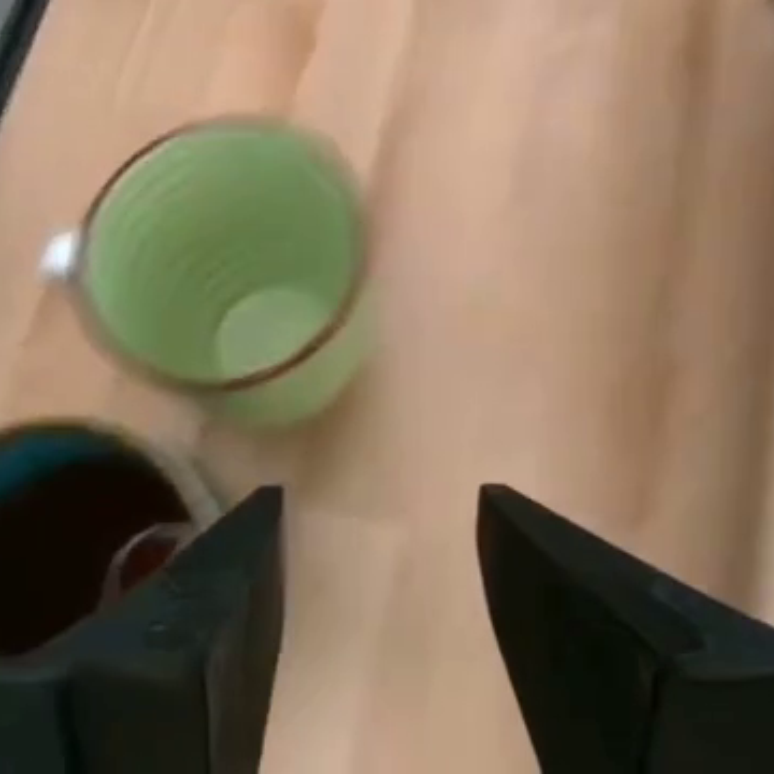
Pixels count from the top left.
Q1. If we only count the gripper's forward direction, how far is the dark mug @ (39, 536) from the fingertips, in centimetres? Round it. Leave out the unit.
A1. 11

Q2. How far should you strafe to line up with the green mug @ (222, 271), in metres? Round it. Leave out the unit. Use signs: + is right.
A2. -0.05

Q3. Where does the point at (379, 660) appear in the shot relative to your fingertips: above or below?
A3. below

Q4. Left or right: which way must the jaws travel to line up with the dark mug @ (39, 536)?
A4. left

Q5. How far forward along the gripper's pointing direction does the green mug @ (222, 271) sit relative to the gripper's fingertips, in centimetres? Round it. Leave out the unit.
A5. 19

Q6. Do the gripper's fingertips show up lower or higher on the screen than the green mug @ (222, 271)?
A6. lower

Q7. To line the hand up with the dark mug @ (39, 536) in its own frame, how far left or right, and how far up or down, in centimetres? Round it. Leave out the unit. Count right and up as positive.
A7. -11, -7

